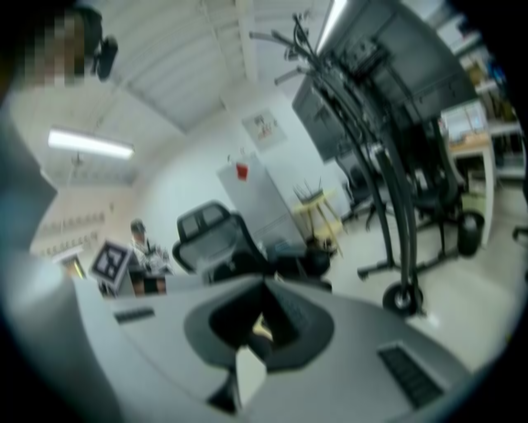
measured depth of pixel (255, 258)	86 cm.
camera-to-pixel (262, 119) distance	165 cm.
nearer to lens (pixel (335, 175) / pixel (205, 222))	Pixel (205, 222).
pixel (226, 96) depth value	163 cm.
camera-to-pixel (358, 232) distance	143 cm.
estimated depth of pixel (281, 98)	161 cm.
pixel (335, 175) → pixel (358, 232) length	91 cm.
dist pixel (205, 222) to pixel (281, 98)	217 cm.
